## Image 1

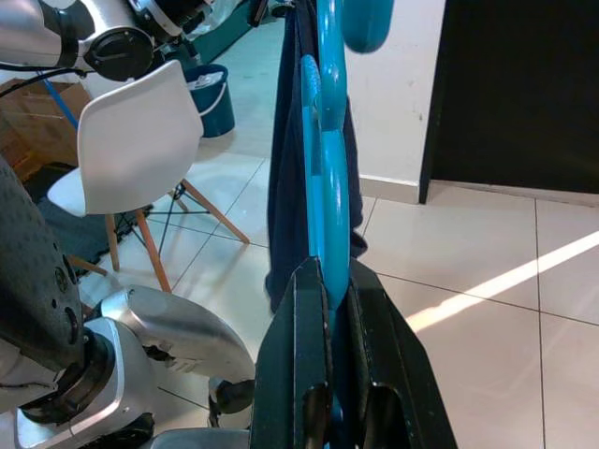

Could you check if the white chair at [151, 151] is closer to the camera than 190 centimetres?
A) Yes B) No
A

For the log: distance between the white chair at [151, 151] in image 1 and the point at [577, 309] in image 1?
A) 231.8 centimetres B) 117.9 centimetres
B

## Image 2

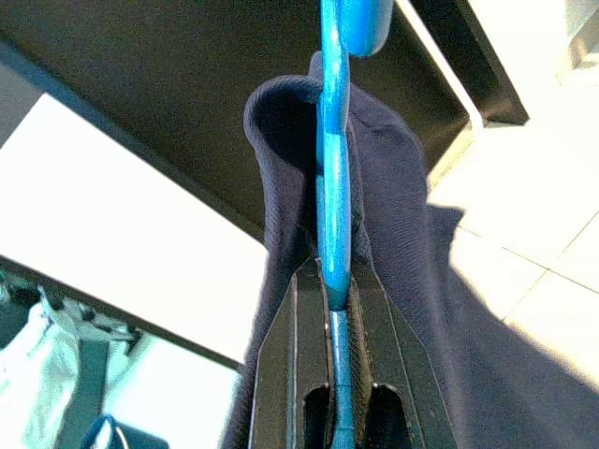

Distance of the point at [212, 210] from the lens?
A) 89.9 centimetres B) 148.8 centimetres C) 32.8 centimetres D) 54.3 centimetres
A

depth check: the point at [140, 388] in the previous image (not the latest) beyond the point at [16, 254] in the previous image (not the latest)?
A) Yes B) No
A

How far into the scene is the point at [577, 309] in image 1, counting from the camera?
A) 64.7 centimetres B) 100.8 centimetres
B

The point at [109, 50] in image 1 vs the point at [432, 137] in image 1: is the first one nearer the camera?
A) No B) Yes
B

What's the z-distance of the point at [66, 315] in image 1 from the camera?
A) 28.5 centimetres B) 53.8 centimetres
A

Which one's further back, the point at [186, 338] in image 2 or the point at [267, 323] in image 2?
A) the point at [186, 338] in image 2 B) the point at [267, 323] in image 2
A

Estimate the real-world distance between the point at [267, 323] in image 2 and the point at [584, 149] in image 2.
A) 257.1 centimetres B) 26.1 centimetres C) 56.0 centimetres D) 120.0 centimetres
D

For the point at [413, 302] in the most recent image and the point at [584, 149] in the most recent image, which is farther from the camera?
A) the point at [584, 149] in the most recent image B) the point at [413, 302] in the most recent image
A

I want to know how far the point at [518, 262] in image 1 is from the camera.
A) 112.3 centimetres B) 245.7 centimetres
A

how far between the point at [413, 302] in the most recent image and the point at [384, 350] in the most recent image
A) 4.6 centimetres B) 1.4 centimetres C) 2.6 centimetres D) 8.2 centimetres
A

